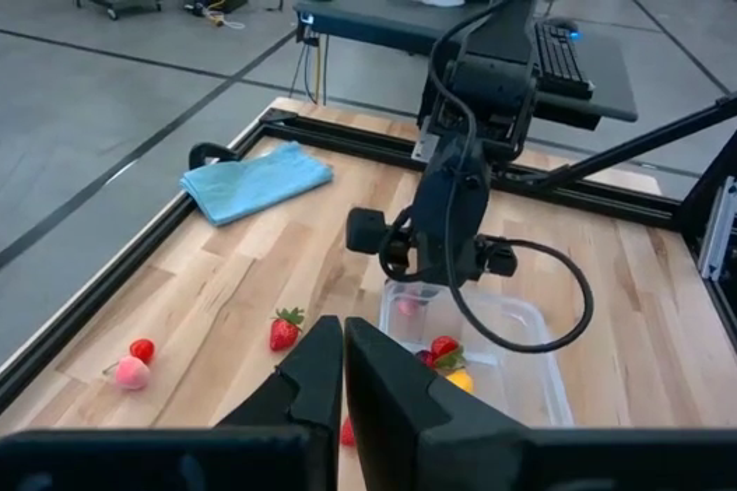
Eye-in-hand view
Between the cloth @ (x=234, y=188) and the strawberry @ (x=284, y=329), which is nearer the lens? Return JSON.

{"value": "strawberry"}

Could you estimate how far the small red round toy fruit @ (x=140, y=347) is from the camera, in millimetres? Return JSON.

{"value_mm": 423}

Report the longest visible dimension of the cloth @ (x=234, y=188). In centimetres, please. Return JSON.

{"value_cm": 19.3}

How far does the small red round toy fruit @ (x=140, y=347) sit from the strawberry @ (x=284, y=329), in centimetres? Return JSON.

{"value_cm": 13.8}

